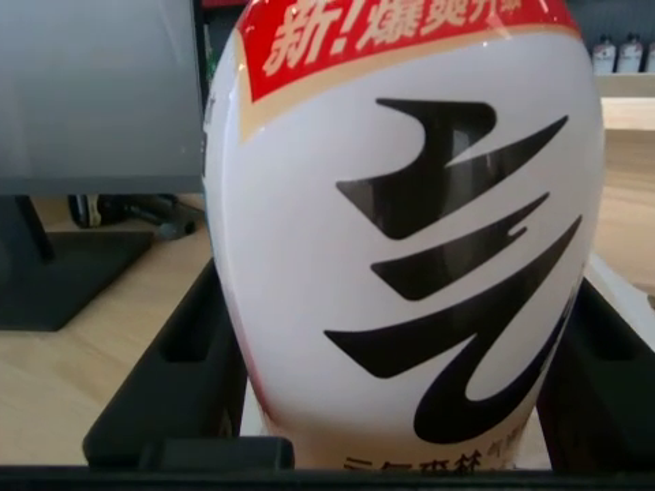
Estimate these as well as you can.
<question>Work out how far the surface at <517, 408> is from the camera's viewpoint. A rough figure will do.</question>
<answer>Approx. 81 millimetres.</answer>
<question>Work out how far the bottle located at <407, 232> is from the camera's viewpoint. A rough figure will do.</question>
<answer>Approx. 61 millimetres.</answer>
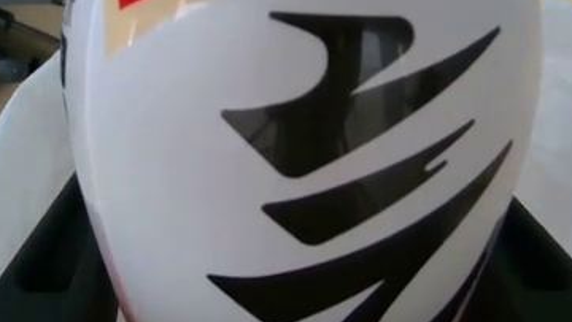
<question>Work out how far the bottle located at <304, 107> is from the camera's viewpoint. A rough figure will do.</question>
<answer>Approx. 60 millimetres.</answer>
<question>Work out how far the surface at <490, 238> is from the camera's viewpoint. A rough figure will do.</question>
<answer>Approx. 82 millimetres.</answer>
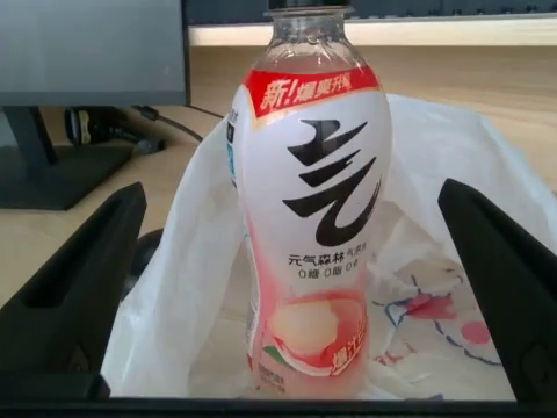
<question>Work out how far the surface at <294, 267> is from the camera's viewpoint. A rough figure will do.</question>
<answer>Approx. 156 millimetres.</answer>
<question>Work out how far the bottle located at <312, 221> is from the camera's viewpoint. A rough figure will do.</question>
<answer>Approx. 142 millimetres.</answer>
